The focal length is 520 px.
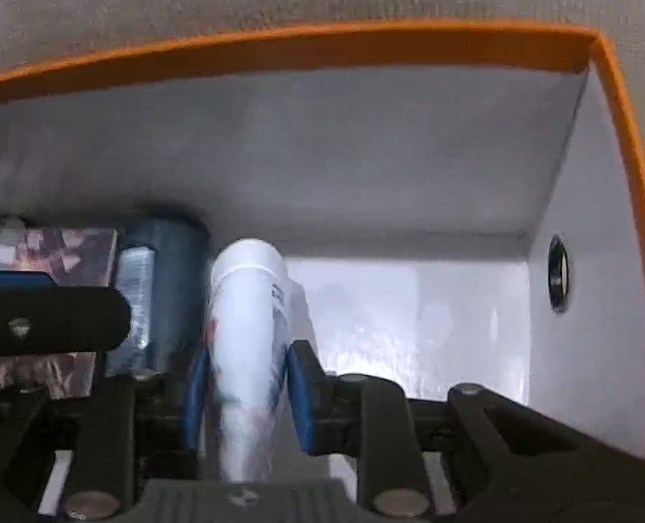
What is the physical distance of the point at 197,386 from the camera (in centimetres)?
11.1

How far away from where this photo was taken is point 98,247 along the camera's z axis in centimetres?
21.5

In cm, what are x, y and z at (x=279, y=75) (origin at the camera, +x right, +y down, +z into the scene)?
(-1.0, -4.6, 12.9)

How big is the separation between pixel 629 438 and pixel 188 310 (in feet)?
0.511

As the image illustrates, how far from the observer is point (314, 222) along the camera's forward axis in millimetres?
206

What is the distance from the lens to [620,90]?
0.328ft

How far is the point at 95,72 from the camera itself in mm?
131

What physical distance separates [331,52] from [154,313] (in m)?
0.119

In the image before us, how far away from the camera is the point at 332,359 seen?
0.674 feet

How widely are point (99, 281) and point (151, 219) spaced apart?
0.112 ft

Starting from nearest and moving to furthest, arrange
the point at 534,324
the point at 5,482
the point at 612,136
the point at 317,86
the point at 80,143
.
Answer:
the point at 5,482, the point at 612,136, the point at 317,86, the point at 80,143, the point at 534,324

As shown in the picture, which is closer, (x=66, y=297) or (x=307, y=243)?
(x=66, y=297)

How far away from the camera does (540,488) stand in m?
0.063

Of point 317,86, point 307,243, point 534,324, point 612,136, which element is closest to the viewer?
point 612,136

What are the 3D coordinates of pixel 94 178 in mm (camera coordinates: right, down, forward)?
(-86, -31, 191)

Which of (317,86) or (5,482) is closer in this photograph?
(5,482)

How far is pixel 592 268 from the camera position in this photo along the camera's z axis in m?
0.121

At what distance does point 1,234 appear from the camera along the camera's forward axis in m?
0.233

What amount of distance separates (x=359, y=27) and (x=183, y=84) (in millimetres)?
50

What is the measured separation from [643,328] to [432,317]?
0.118m

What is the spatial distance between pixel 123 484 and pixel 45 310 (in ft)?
0.317

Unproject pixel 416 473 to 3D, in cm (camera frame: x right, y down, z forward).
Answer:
(1.4, 2.9, 7.0)

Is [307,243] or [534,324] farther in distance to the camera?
[307,243]
